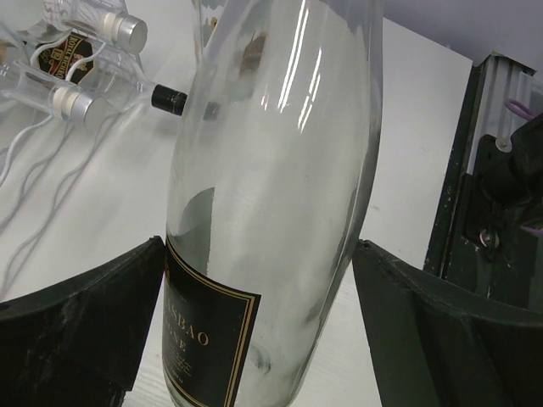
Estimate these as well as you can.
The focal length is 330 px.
### The gripper needs to line up with the wine bottle seen at x=114, y=75; what side-to-side move does that take?
A: right by 18.9 cm
B: left by 18.9 cm
B

### Quick check: fingertips to the wine bottle seen at x=114, y=75, along the approach axis, how far?
A: 30.1 cm
B: 17.7 cm
C: 10.4 cm
A

